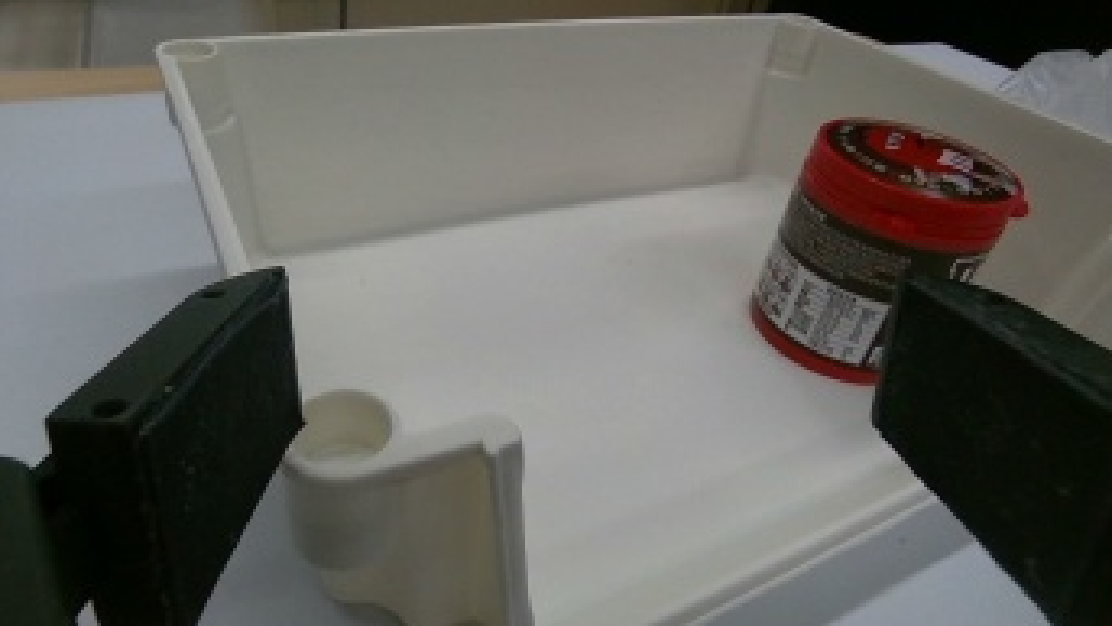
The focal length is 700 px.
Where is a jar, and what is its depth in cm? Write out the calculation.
Pixel: (876, 248)
Opposite edges: (833, 379), (938, 134)
Size in the image = √((938 - 833)² + (379 - 134)²) = 267 px
True size ≈ 8.9 cm
Depth = focal length × true size / size in the image = 700 × 8.9 / 267 = 23.3 cm
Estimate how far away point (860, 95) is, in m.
0.32
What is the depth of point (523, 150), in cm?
30.8
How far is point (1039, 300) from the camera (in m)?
0.27
